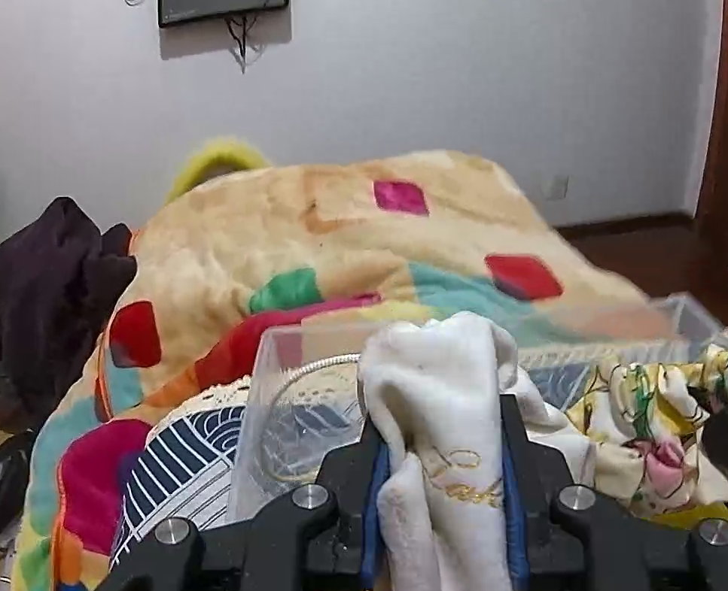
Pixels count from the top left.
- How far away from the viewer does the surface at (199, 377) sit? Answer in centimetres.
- Roughly 46.4 centimetres.
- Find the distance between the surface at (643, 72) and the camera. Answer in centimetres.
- Roughly 152.6 centimetres from the viewpoint.
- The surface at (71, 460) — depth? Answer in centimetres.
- Roughly 39.3 centimetres.
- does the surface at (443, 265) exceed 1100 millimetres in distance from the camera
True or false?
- false
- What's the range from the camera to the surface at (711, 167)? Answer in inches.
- About 66.0 inches.
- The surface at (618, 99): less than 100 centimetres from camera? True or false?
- false
